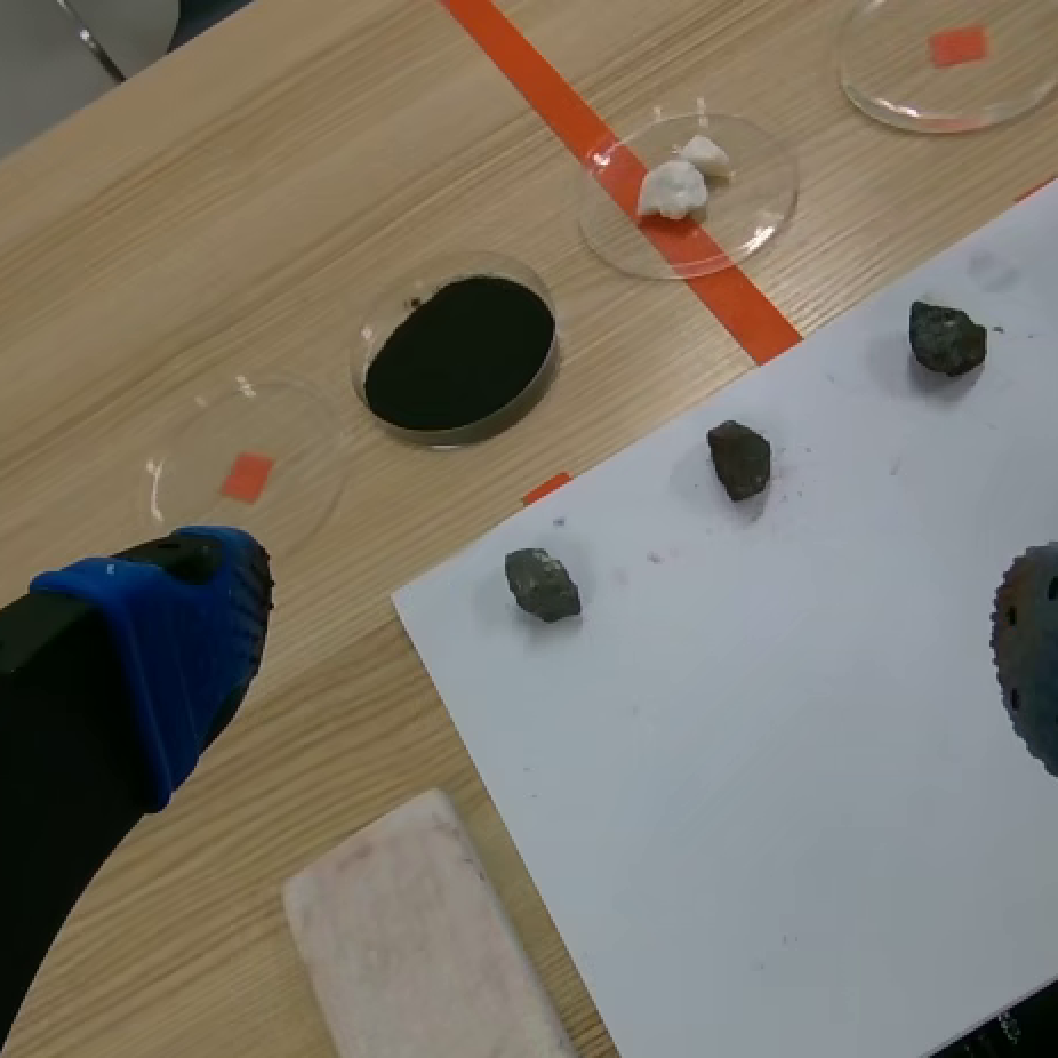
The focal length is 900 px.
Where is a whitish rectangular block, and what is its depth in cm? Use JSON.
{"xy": [421, 963], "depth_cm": 27.3}
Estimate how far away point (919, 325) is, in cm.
30.9
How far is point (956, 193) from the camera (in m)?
0.346
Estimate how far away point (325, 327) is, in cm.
40.0
